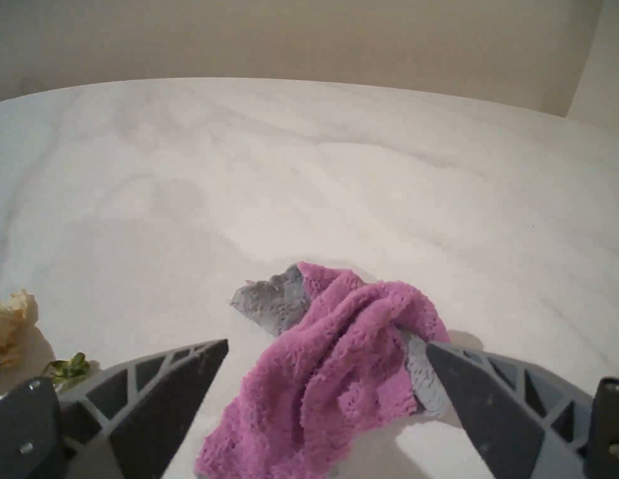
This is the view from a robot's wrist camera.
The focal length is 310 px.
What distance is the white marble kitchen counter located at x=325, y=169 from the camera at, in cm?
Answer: 33.4
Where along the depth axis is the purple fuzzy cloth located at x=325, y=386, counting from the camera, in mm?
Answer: 129
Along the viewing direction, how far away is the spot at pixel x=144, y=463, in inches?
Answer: 2.5
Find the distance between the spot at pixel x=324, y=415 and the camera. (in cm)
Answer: 12.6
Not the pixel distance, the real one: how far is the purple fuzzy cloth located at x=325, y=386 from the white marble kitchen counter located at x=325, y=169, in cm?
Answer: 24.9
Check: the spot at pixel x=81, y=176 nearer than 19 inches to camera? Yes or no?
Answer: yes
